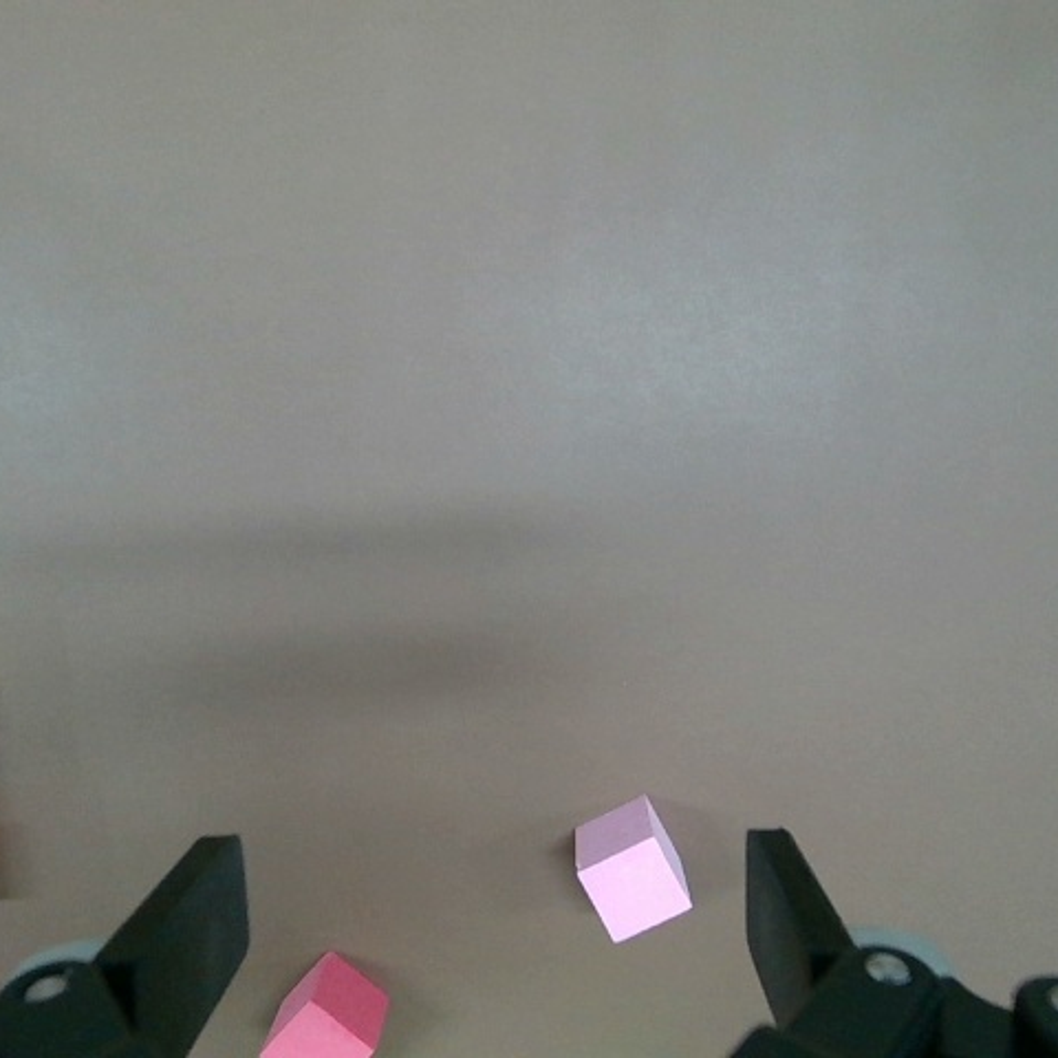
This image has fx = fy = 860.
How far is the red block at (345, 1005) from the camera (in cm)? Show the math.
Real span ≈ 7.7 cm
Edge pixels: (281, 1005), (386, 1005)
Apparent span = 386 − 281 = 105 px
Distance = focal length × real span ÷ apparent span = 860 × 7.7 ÷ 105 = 63.1 cm
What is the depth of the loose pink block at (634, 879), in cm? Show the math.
Real span ≈ 8.3 cm
Edge pixels: (602, 814), (657, 925)
Apparent span = √((657 − 602)² + (925 − 814)²) = 124 px
Distance = focal length × real span ÷ apparent span = 860 × 8.3 ÷ 124 = 57.6 cm
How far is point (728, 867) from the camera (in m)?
0.641
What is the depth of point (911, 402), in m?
0.593
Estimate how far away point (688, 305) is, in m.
0.585
